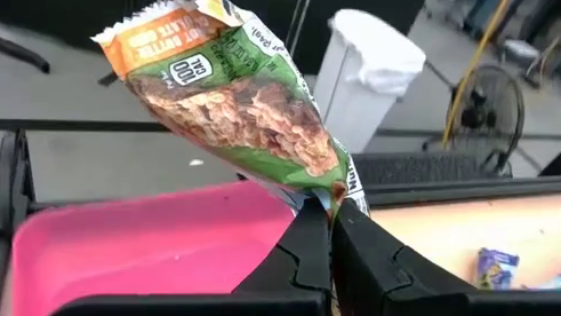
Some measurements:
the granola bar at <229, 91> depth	98 millimeters
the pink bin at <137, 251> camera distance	286 millimeters
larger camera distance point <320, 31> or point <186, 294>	point <320, 31>
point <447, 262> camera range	373 millimeters
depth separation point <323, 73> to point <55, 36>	265 millimeters
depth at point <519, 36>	3465 millimeters
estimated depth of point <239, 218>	317 millimeters
